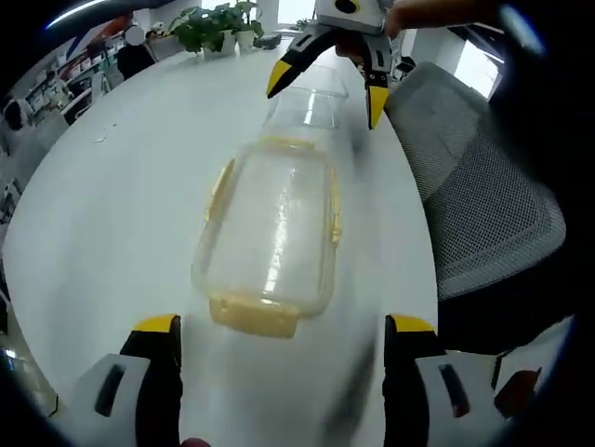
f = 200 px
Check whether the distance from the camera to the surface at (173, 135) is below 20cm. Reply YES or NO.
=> NO
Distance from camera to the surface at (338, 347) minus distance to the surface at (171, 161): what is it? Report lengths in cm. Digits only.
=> -8.2
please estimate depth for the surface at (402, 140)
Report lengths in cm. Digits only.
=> 32.4
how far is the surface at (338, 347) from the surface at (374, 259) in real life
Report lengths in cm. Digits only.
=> 8.2
